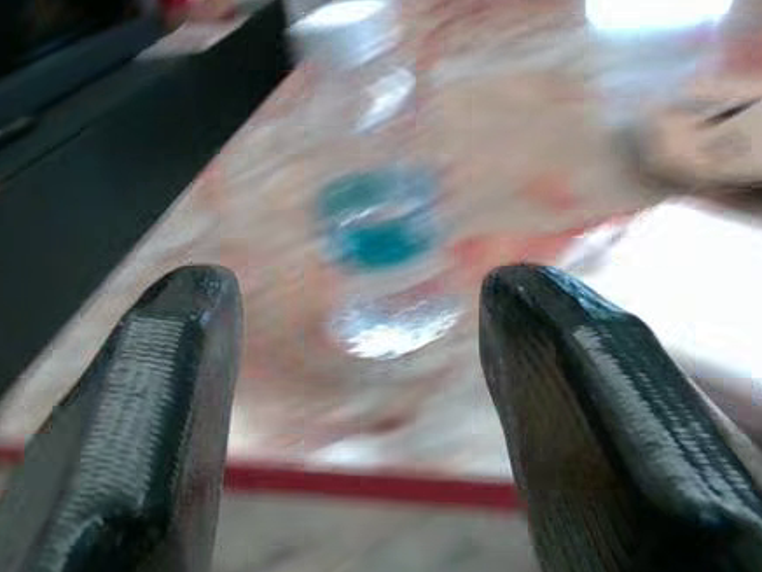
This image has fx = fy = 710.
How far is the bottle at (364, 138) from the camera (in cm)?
27.4
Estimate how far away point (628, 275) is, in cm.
26.6
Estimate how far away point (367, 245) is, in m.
0.260
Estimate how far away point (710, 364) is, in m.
0.218
